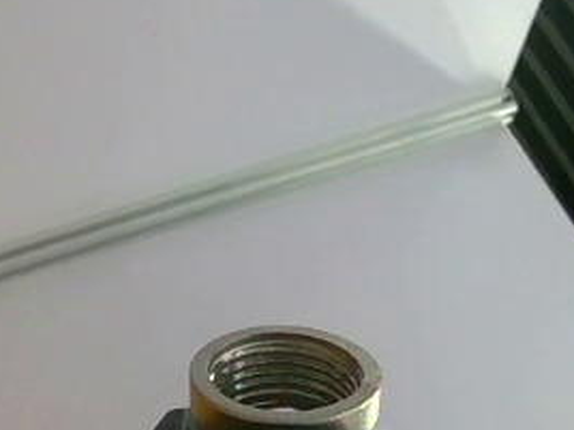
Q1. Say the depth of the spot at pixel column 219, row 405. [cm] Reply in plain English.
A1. From the lens, the spot at pixel column 219, row 405 is about 12.3 cm away.

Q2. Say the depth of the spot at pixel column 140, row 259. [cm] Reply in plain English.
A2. From the lens, the spot at pixel column 140, row 259 is about 104.1 cm away.

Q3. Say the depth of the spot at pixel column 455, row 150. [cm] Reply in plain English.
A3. From the lens, the spot at pixel column 455, row 150 is about 114.0 cm away.

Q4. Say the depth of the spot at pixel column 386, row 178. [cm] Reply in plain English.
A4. From the lens, the spot at pixel column 386, row 178 is about 111.4 cm away.

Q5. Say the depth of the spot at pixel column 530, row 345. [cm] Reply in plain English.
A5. From the lens, the spot at pixel column 530, row 345 is about 101.4 cm away.

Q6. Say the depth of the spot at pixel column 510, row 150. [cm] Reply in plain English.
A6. From the lens, the spot at pixel column 510, row 150 is about 114.7 cm away.

